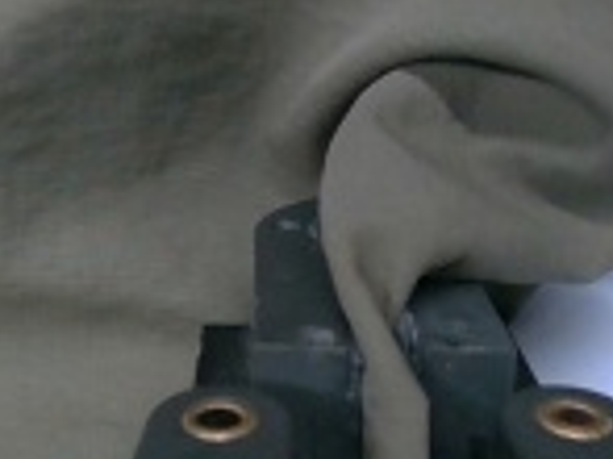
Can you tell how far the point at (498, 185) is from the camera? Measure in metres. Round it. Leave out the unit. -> 0.10
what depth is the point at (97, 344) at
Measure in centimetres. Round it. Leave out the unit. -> 12
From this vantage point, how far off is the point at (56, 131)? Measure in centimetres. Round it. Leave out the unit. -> 12
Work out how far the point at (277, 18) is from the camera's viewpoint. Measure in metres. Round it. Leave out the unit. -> 0.12
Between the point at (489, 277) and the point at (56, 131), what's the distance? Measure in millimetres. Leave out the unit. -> 62
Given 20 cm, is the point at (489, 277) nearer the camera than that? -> yes
